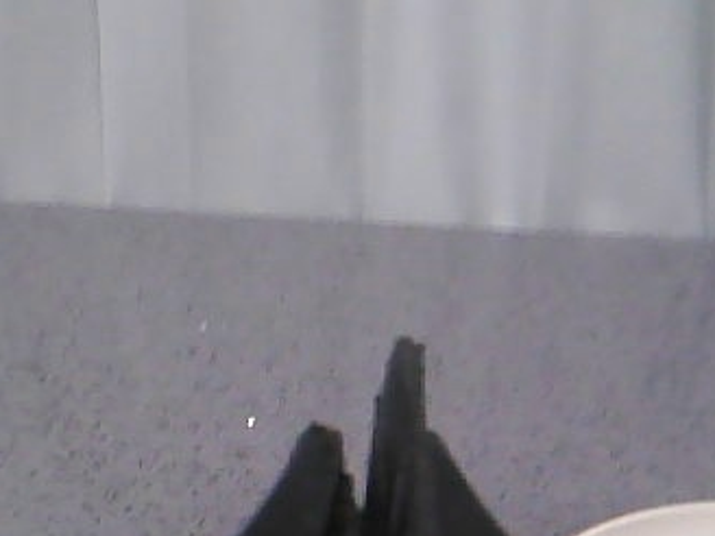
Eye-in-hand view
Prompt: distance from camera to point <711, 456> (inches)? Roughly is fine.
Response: about 20 inches

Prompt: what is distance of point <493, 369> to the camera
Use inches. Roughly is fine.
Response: about 22 inches

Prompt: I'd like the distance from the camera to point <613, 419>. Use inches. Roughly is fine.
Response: about 21 inches

